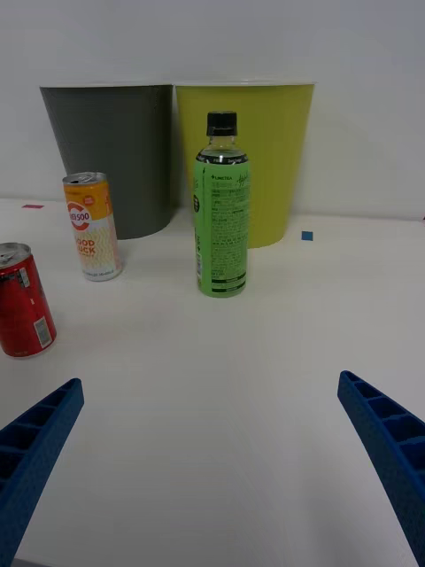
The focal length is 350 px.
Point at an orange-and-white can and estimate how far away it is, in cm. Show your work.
Position in the image: (91, 227)
Endpoints: (83, 173), (102, 281)
Apparent span = √((102 - 83)² + (281 - 173)²) = 110 px
True span ≈ 14.0 cm
Depth = focal length × true span / apparent span = 350 × 14.0 / 110 = 44.5 cm
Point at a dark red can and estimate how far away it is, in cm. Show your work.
Position in the image: (24, 299)
Endpoints: (28, 246), (28, 356)
Apparent span = 356 - 246 = 110 px
True span ≈ 10.8 cm
Depth = focal length × true span / apparent span = 350 × 10.8 / 110 = 34.4 cm
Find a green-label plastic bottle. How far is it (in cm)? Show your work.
Position in the image: (220, 209)
Endpoints: (218, 297), (223, 114)
Apparent span = √((223 - 218)² + (297 - 114)²) = 183 px
True span ≈ 20.4 cm
Depth = focal length × true span / apparent span = 350 × 20.4 / 183 = 39.0 cm
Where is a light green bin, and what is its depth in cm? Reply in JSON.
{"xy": [258, 150], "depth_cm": 46.0}
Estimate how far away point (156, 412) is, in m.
0.290
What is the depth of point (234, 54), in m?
0.562
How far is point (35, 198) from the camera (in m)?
0.767
